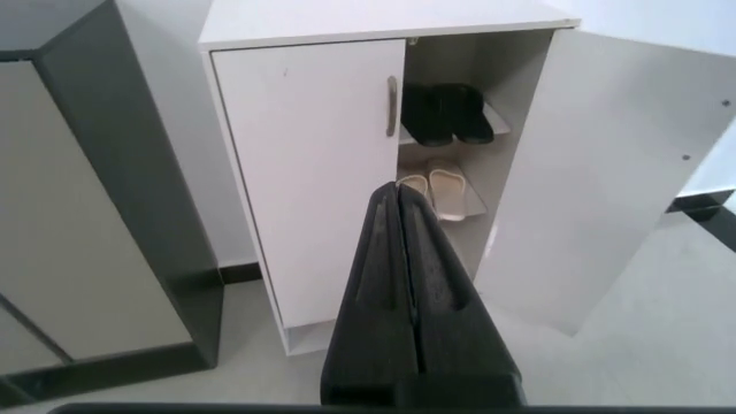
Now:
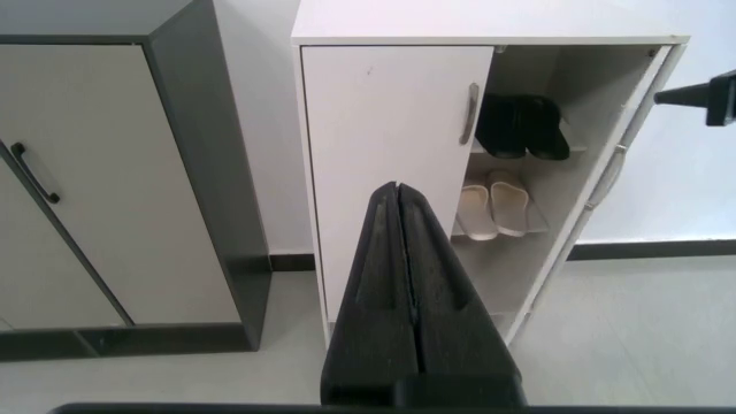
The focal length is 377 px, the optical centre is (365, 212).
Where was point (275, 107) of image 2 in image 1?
[203, 116]
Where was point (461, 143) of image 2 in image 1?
[388, 135]
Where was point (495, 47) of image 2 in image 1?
[406, 40]
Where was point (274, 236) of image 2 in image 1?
[221, 247]
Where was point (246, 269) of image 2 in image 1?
[195, 285]
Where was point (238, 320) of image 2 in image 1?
[189, 339]
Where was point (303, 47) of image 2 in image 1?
[212, 53]
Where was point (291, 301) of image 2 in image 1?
[246, 312]
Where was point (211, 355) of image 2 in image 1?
[165, 380]
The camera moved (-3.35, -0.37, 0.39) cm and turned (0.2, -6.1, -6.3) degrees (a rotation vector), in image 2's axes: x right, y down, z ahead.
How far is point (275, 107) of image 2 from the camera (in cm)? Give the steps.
Match in image 1: (203, 116)
Lens distortion: small
Corrected for the turn = (203, 116) rotated by (-0.2, 6.1, 6.3) degrees = (259, 107)
Shift in x = 259 - 275 = -16 px
Pixels from centre = 259 - 365 = -106 px
Depth = (focal length * move right - pixels from centre * move ahead) / shift = (377 * (-3.35) - (-106) * 0.39) / (-16) = (-1262.95 - (-41.34)) / (-16) = -1221.61 / (-16) = 76.4 cm
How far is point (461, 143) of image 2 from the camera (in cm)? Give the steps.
Match in image 1: (388, 135)
Lens distortion: small
Corrected for the turn = (388, 135) rotated by (-0.2, 6.1, 6.3) degrees = (437, 141)
Shift in x = 437 - 461 = -24 px
Pixels from centre = 437 - 365 = 72 px
Depth = (focal length * move right - pixels from centre * move ahead) / shift = (377 * (-3.35) - 72 * 0.39) / (-24) = (-1262.95 - 28.08) / (-24) = -1291.03 / (-24) = 53.8 cm
